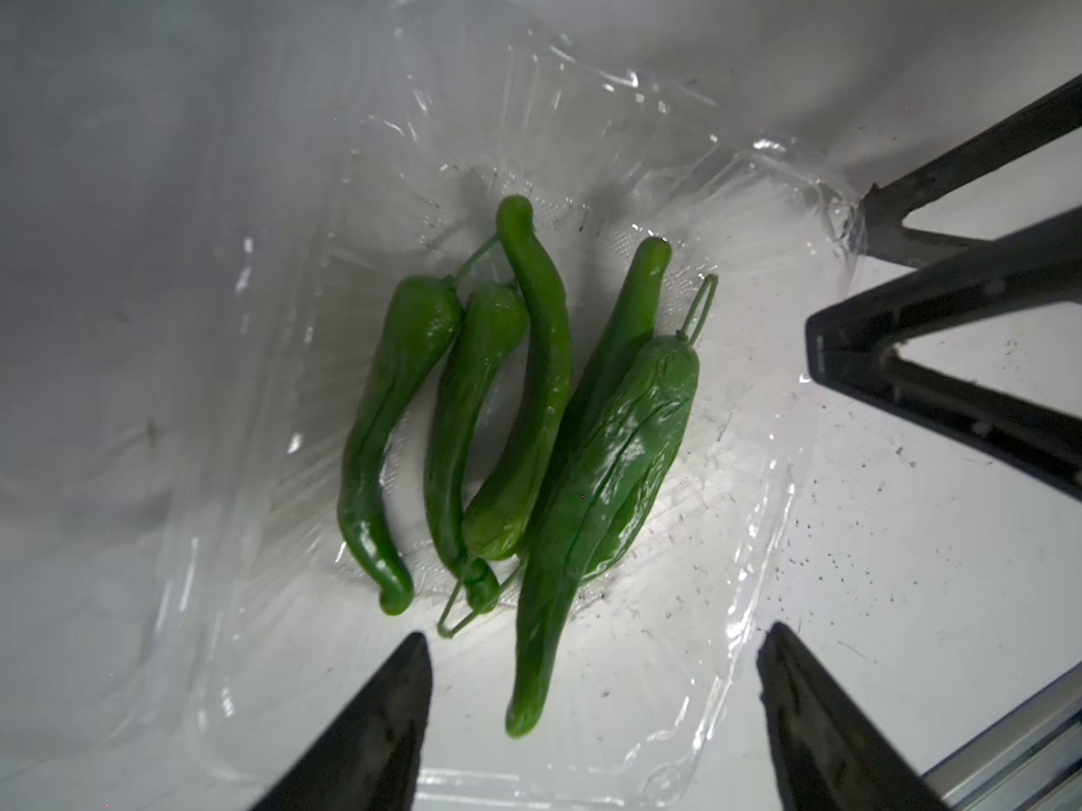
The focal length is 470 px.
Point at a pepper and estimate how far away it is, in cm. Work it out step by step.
Location: (621, 458)
Opposite edges: (516, 652), (712, 274)
Size in pixels = sqrt((712 - 516)^2 + (652 - 274)^2) = 426 px
Actual size ≈ 13.2 cm
Depth = focal length * actual size / size in pixels = 470 * 13.2 / 426 = 14.6 cm
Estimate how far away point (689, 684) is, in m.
0.193
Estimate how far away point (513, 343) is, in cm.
13.5
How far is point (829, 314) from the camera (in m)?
0.093
